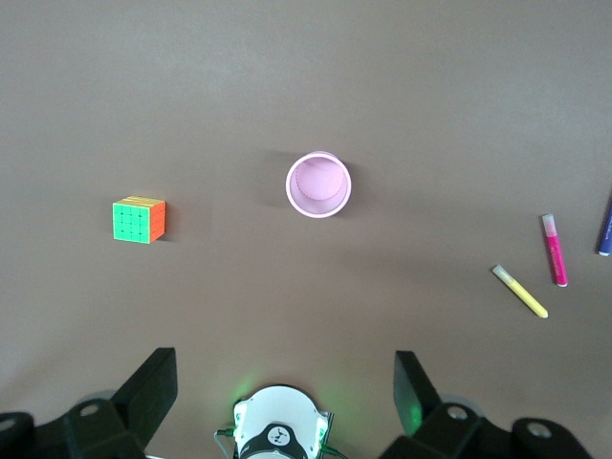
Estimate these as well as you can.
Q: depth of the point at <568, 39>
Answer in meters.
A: It's about 0.530 meters away.
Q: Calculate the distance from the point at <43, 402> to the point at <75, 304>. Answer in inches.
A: Estimated: 10.0 inches.
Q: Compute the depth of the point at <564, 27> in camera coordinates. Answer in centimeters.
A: 52.5 centimeters.
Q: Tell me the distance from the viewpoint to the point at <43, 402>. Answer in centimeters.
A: It's 76.8 centimeters away.
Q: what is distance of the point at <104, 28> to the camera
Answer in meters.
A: That's 0.558 meters.
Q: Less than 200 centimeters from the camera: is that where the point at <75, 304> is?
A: yes
